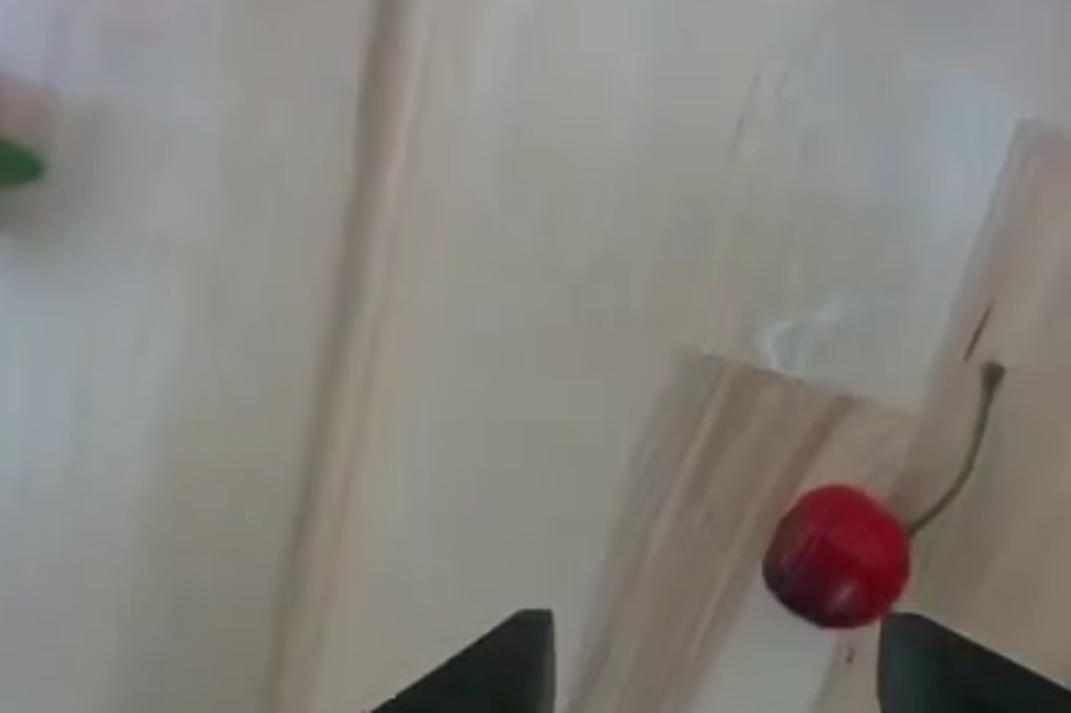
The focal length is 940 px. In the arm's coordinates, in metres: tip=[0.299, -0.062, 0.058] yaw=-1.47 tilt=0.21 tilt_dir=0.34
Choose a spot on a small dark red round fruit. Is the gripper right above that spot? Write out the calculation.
Small dark red round fruit: at (835, 564)
Going straight down, the gripper lands at: (708, 550)
Offset right in the picture ≈ 0.019 m
Offset up in the picture ≈ 0.002 m
Picture right, in the arm's axes = (cos(yaw), sin(yaw)) = (cos(-1.47), sin(-1.47)) = (0.101, -0.995)
Picture up, in the arm's axes = (-sin(yaw), cos(yaw)) = (0.995, 0.101)
Move = offset right × picture right + offset up × picture up = 0.019 × (0.101, -0.995) + 0.002 × (0.995, 0.101) = (0.004, -0.019) m
Target = tip + move = (0.299, -0.062) + (0.004, -0.019) = (0.303, -0.081) m
Length of the move = √(0.004² + (-0.019)²) = 0.019 m
Lined up (within 0.02 m)? 0.019 < 0.02, so yes
